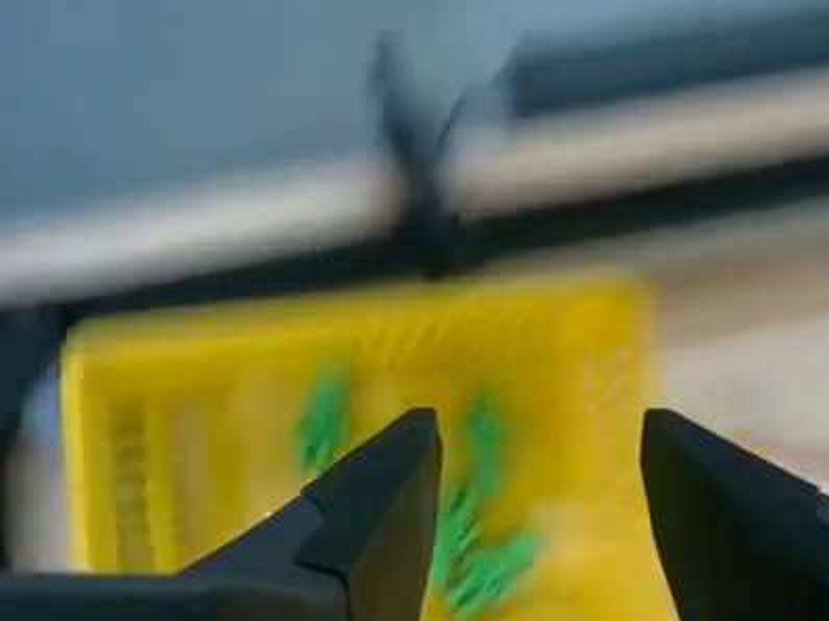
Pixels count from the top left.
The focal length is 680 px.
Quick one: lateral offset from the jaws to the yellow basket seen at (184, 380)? left by 4.1 inches
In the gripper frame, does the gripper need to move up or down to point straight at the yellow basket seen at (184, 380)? down
